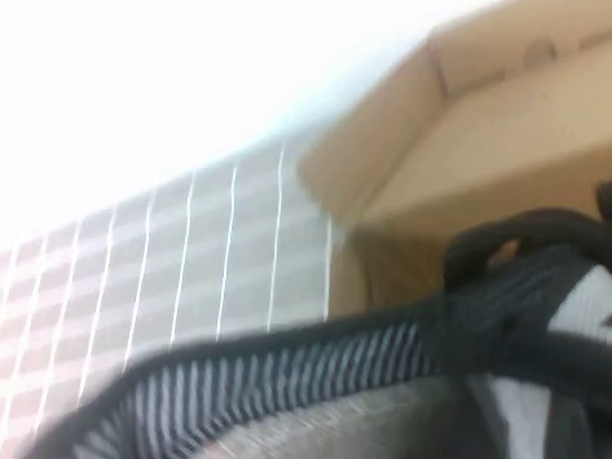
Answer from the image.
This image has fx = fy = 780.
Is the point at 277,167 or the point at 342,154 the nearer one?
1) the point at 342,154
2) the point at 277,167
1) the point at 342,154

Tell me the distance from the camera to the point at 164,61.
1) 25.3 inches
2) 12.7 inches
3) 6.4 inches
1) 25.3 inches

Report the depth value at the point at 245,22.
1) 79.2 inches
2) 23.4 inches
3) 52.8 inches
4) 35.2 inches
2) 23.4 inches

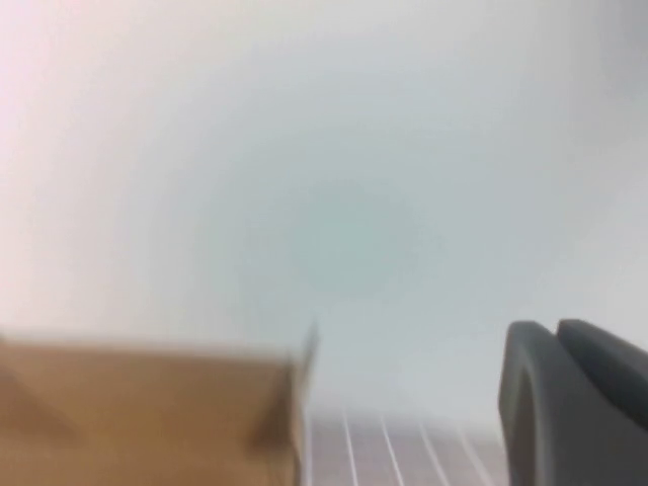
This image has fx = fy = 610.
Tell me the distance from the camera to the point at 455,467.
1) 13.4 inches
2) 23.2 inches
2) 23.2 inches

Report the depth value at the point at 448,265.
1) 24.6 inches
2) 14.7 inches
1) 24.6 inches

